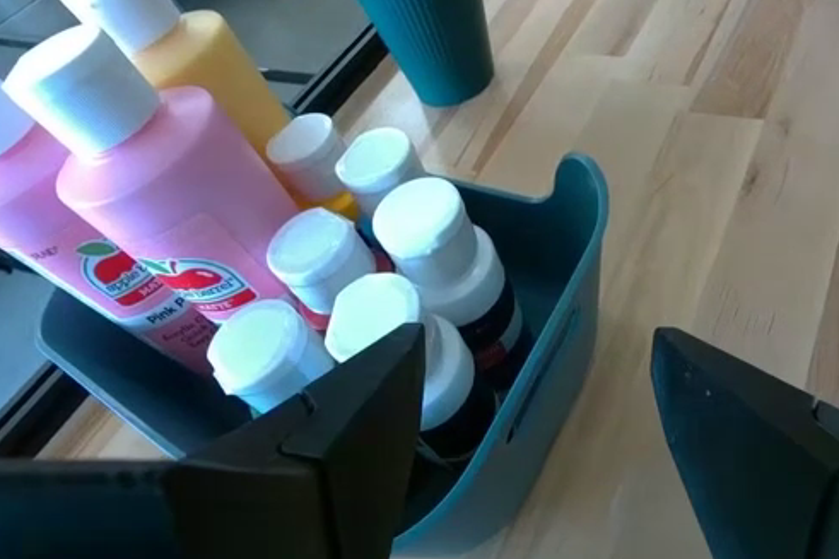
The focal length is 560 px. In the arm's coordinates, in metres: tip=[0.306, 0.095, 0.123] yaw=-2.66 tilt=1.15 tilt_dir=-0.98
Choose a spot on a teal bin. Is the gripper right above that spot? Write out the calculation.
Teal bin: at (576, 277)
Spot straight below the gripper: (600, 549)
Offset right in the image ≈ 0.008 m (measured parallel to the ground, though from here the point appears left of the landing spot)
Offset up in the image ≈ 0.044 m
Image right, in the arm's axes = (cos(yaw), sin(yaw)) = (cos(-2.66), sin(-2.66)) = (-0.886, -0.463)
Image up, in the arm's axes = (-sin(yaw), cos(yaw)) = (0.463, -0.886)
Move = offset right × image right + offset up × image up = 0.008 × (-0.886, -0.463) + 0.044 × (0.463, -0.886) = (0.013, -0.043) m
Goal = tip + move = (0.306, 0.095) + (0.013, -0.043) = (0.319, 0.052) m
Length of the move = √(0.013² + (-0.043)²) = 0.045 m
Lined up (within 0.02 m)? 0.045 ≥ 0.02, so no
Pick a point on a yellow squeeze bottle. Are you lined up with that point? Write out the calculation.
Yellow squeeze bottle: at (222, 62)
Spot straight below the gripper: (600, 549)
Offset right in the image ≈ -0.099 m
Offset up in the image ≈ 0.122 m
Image right, in the arm's axes = (cos(yaw), sin(yaw)) = (cos(-2.66), sin(-2.66)) = (-0.886, -0.463)
Image up, in the arm's axes = (-sin(yaw), cos(yaw)) = (0.463, -0.886)
Move = offset right × image right + offset up × image up = -0.099 × (-0.886, -0.463) + 0.122 × (0.463, -0.886) = (0.144, -0.062) m
Goal = tip + move = (0.306, 0.095) + (0.144, -0.062) = (0.450, 0.033) m
Length of the move = √(0.144² + (-0.062)²) = 0.157 m
Lined up (within 0.02 m)? 0.157 ≥ 0.02, so no
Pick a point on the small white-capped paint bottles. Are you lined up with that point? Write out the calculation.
Small white-capped paint bottles: at (428, 250)
Spot straight below the gripper: (600, 549)
Offset right in the image ≈ -0.030 m
Offset up in the image ≈ 0.048 m
Image right, in the arm's axes = (cos(yaw), sin(yaw)) = (cos(-2.66), sin(-2.66)) = (-0.886, -0.463)
Image up, in the arm's axes = (-sin(yaw), cos(yaw)) = (0.463, -0.886)
Move = offset right × image right + offset up × image up = -0.030 × (-0.886, -0.463) + 0.048 × (0.463, -0.886) = (0.049, -0.029) m
Goal = tip + move = (0.306, 0.095) + (0.049, -0.029) = (0.355, 0.066) m
Length of the move = √(0.049² + (-0.029)²) = 0.057 m
Lined up (within 0.02 m)? 0.057 ≥ 0.02, so no
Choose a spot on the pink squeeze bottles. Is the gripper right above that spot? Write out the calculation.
Pink squeeze bottles: at (147, 209)
Spot straight below the gripper: (600, 549)
Offset right in the image ≈ -0.099 m
Offset up in the image ≈ 0.051 m
Image right, in the arm's axes = (cos(yaw), sin(yaw)) = (cos(-2.66), sin(-2.66)) = (-0.886, -0.463)
Image up, in the arm's axes = (-sin(yaw), cos(yaw)) = (0.463, -0.886)
Move = offset right × image right + offset up × image up = -0.099 × (-0.886, -0.463) + 0.051 × (0.463, -0.886) = (0.111, 0.001) m
Goal = tip + move = (0.306, 0.095) + (0.111, 0.001) = (0.417, 0.096) m
Length of the move = √(0.111² + 0.001²) = 0.111 m
Lined up (within 0.02 m)? 0.111 ≥ 0.02, so no
